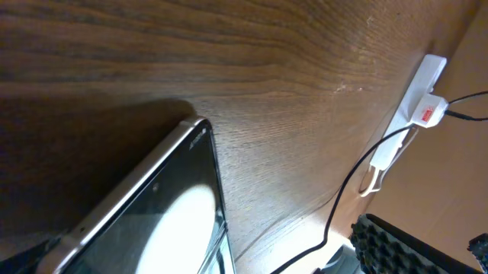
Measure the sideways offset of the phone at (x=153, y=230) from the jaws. 0.034 metres to the left
